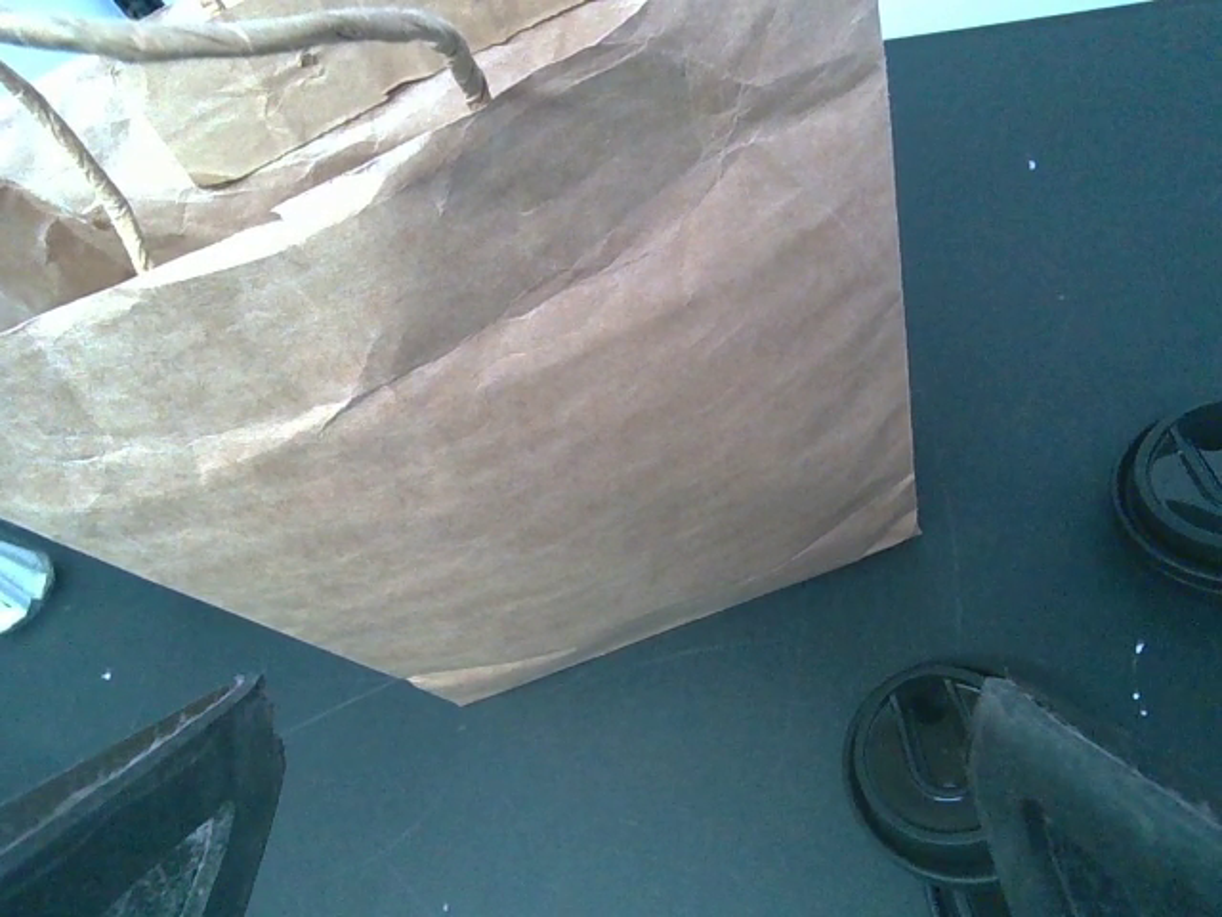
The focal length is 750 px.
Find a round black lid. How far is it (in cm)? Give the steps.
Pixel: (1169, 476)
Opposite edges: (1167, 419), (1167, 574)
Size in the image = 574 - 419 = 155 px
True size ≈ 6.6 cm
Distance = focal length * true size / size in the image = 750 * 6.6 / 155 = 31.9 cm
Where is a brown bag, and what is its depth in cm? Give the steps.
Pixel: (541, 390)
Opposite edges: (44, 532), (894, 217)
Size in the image = sqrt((894 - 44)^2 + (532 - 217)^2) = 906 px
True size ≈ 24.6 cm
Distance = focal length * true size / size in the image = 750 * 24.6 / 906 = 20.4 cm
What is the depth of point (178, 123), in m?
0.233
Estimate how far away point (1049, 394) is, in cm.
38.5
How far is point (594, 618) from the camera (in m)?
0.324
